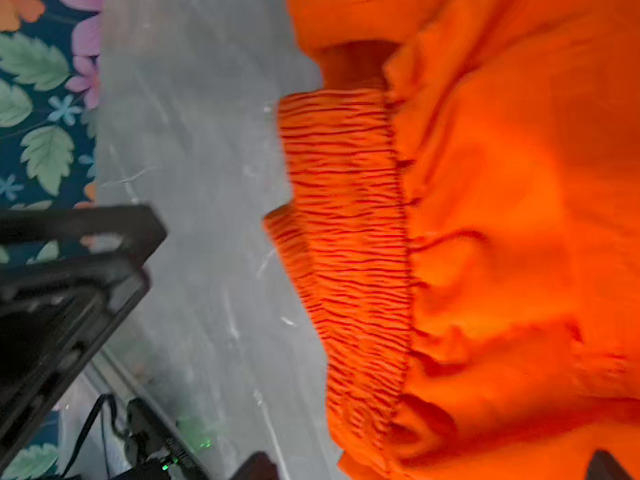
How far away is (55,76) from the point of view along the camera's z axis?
60.8cm

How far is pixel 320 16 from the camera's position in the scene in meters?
0.214

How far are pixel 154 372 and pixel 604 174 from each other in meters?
0.485

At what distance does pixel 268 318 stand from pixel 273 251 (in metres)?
0.049

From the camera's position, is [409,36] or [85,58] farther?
[85,58]

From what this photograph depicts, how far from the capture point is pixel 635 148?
0.130 m

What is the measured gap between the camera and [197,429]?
0.468 m

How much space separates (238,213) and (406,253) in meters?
0.203

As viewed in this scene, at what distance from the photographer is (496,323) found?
0.619 ft

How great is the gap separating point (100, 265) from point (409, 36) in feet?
0.467

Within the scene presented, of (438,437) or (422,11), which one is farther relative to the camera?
(438,437)

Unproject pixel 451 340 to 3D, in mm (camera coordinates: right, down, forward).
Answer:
(63, 44, 210)

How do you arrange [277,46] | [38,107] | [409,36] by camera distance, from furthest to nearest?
1. [38,107]
2. [277,46]
3. [409,36]

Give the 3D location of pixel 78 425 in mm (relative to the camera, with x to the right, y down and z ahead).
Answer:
(-296, 222, 695)

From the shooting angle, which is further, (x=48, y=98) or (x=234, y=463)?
(x=48, y=98)

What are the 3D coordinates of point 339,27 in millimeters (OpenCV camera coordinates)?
(11, -93, 212)

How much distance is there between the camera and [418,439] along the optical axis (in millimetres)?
213

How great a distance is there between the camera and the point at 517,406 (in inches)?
7.39

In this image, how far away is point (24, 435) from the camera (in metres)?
0.170

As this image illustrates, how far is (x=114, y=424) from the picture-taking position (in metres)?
0.567

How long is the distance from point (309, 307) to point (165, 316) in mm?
286

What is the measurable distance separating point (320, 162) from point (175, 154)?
0.935 feet

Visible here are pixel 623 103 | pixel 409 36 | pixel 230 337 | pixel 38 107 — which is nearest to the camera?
pixel 623 103
